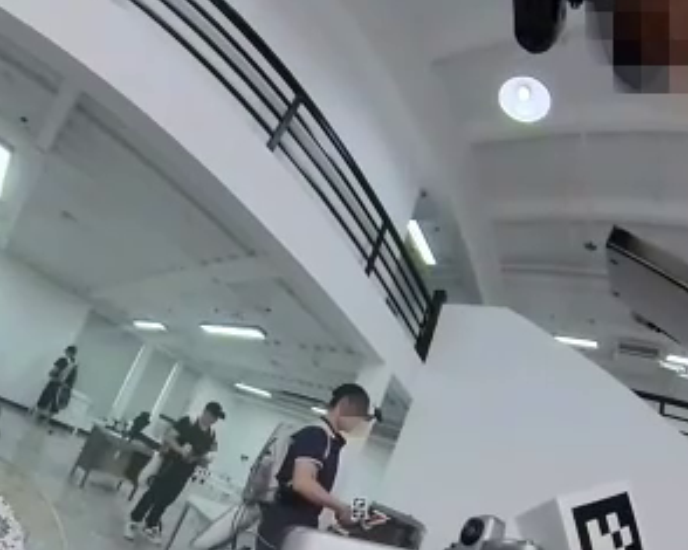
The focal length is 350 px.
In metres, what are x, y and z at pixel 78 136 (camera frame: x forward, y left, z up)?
(2.195, 1.827, 1.181)

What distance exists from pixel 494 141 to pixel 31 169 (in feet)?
16.796

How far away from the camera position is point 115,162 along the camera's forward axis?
7.869 ft

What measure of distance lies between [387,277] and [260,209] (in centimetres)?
202.7

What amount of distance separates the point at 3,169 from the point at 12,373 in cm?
410.6

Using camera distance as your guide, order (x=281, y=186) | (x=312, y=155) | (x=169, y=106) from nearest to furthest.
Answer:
1. (x=169, y=106)
2. (x=281, y=186)
3. (x=312, y=155)

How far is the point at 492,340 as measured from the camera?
164.97 inches

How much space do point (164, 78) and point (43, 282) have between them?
4.977 metres

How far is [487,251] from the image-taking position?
19.454 feet

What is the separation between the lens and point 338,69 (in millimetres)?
3565

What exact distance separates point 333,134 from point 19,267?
17.371 ft

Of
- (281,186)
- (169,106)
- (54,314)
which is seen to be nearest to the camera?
(169,106)

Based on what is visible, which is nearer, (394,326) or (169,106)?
(169,106)

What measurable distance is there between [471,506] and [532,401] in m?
1.228

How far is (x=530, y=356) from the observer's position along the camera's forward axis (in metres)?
3.906

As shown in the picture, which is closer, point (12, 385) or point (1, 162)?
point (1, 162)

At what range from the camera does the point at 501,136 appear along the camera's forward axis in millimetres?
4567

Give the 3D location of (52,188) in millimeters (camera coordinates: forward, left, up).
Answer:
(2818, 2725, 1078)

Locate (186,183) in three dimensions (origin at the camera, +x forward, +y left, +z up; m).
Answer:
(2.496, 1.099, 0.724)

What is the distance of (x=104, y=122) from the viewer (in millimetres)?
2077

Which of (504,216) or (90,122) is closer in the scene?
(90,122)

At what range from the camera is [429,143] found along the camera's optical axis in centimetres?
447.6

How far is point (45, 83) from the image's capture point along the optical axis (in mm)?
1791
